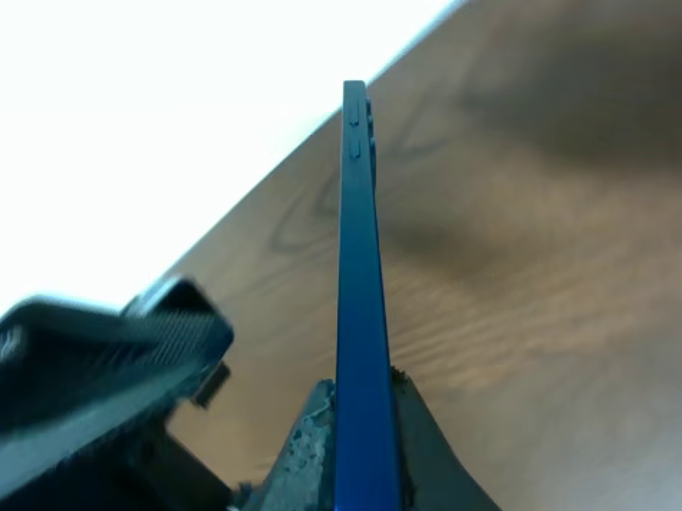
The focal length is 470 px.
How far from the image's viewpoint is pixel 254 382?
57.8 centimetres

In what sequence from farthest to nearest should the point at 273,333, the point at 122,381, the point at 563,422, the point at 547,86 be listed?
1. the point at 273,333
2. the point at 547,86
3. the point at 563,422
4. the point at 122,381

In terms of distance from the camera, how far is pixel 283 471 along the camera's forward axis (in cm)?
6.6

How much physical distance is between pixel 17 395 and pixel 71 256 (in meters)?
0.615

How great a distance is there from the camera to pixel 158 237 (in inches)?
26.37

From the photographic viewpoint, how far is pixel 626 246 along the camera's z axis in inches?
12.87

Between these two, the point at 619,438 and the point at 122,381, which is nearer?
the point at 122,381

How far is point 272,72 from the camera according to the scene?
480 mm

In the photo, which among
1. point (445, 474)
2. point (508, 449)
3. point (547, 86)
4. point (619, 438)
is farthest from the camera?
point (547, 86)

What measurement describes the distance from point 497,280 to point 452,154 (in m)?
0.131

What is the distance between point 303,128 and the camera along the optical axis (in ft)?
1.841

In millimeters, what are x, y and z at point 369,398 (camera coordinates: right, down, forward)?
(5, 23, 74)

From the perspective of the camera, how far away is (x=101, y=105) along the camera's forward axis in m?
0.459

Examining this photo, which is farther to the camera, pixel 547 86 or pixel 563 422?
pixel 547 86

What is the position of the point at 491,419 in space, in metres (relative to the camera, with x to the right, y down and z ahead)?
(0.121, 0.132, 0.371)

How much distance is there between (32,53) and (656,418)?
0.553 m

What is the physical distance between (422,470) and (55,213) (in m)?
0.624

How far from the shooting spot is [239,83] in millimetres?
481

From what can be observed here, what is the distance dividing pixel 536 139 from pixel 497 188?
0.166 feet

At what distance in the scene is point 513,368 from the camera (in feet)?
1.203

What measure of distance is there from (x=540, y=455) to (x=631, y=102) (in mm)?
273

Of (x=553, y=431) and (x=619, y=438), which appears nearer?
(x=619, y=438)

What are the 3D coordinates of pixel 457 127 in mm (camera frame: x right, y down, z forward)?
(112, -123, 444)
